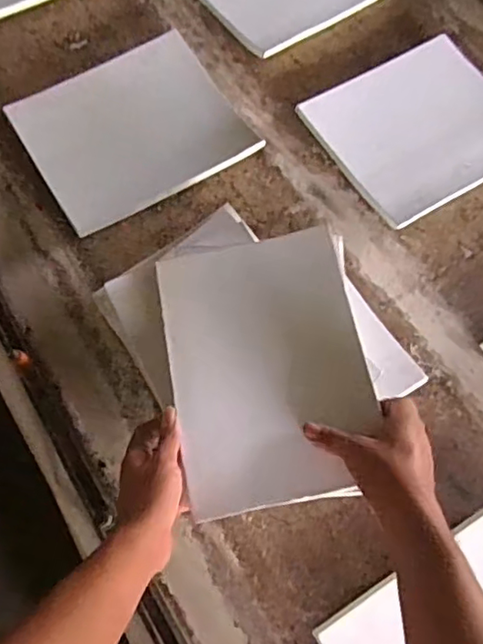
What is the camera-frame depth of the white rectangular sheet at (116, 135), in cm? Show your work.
Edge pixels: (42, 178), (219, 89)
Real size parallel to the image plane ~ 26.9 cm
Size in pixels = sqrt((219 - 42)**2 + (178 - 89)**2) = 198 px
Focal length ~ 590 px
Distance from the camera = focal length * real size / size in pixels = 590 * 26.9 / 198 = 80.2 cm
